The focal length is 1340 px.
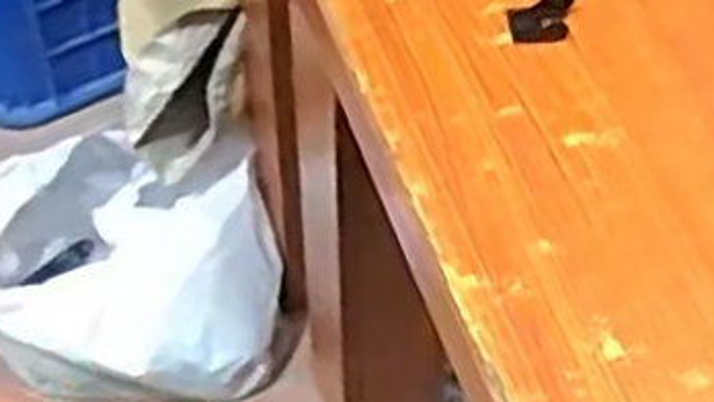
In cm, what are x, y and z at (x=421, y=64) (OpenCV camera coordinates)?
(2.5, -5.2, 51.1)

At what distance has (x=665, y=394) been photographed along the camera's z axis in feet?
1.360

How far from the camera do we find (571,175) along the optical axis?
475mm

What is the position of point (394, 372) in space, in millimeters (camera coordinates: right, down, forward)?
(29, 129, 1009)

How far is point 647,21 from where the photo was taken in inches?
20.63

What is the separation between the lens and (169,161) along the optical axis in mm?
1077

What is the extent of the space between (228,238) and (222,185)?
0.047 metres

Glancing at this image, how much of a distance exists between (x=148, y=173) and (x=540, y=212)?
0.660 m

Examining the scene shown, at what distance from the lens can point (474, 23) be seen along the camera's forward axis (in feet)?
1.712

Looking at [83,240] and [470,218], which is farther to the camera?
[83,240]

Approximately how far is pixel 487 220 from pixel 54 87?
897mm

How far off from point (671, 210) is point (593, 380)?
7.9cm

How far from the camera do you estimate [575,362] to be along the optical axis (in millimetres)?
422

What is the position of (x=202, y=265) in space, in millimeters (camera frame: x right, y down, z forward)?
(-117, 50, 1038)

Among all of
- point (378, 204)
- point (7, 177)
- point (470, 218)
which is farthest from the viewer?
point (7, 177)

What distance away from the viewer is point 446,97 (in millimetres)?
501

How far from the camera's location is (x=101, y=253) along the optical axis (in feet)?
3.475

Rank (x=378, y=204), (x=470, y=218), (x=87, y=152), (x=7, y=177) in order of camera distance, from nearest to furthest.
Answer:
(x=470, y=218) < (x=378, y=204) < (x=7, y=177) < (x=87, y=152)

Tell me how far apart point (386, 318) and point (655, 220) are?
50.7 centimetres

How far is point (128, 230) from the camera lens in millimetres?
1071

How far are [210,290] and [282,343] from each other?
0.419ft

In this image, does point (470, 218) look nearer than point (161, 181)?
Yes

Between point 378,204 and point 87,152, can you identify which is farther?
point 87,152
